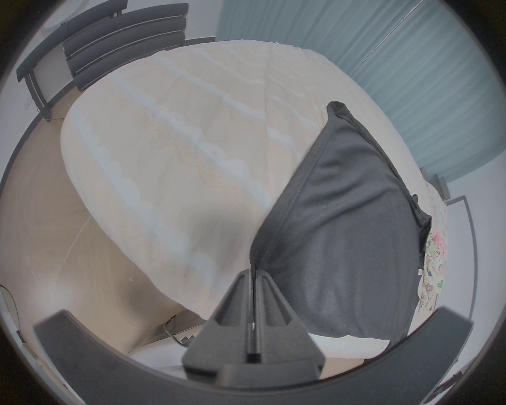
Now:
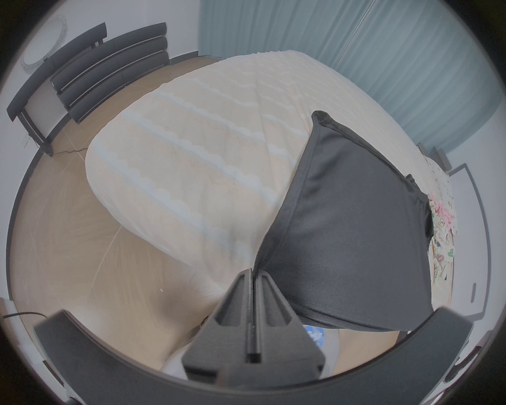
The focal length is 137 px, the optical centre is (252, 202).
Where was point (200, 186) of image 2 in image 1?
[161, 164]
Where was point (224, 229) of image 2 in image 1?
[182, 232]
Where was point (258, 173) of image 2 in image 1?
[247, 159]
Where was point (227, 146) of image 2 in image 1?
[214, 119]
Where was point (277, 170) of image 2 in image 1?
[274, 161]
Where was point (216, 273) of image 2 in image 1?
[168, 289]
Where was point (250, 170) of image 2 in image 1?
[237, 154]
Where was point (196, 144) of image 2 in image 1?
[174, 111]
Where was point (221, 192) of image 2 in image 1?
[188, 176]
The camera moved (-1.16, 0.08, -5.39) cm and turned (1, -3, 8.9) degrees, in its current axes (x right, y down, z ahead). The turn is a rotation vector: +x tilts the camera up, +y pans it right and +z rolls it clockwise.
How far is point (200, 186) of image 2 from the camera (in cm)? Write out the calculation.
Same point in image 1: (161, 164)
Lens distortion: too large to triangulate
Depth: about 15.8 cm
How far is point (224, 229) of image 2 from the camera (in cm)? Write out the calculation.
Same point in image 1: (182, 232)
Lens distortion: too large to triangulate
Depth: about 14.9 cm
